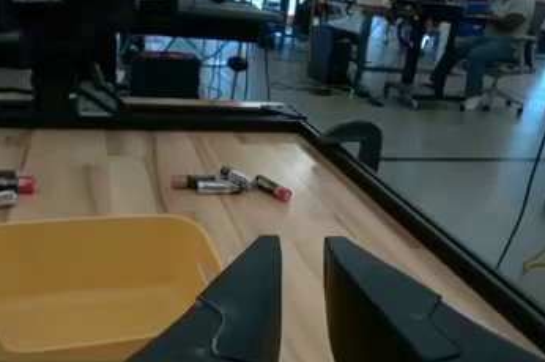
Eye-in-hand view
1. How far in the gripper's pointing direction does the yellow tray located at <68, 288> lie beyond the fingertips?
8.7 in
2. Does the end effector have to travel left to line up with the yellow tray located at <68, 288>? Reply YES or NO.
YES
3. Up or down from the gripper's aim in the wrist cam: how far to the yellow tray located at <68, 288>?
6.0 in down
